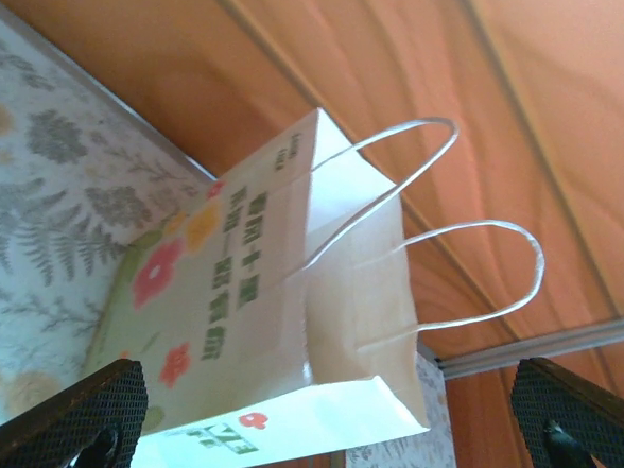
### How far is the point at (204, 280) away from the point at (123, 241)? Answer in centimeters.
Straight line: 19.4 cm.

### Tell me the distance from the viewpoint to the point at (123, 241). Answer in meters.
Roughly 0.438 m.

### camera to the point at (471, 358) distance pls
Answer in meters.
Somewhere near 0.994 m.

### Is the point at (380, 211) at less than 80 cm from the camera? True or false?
true

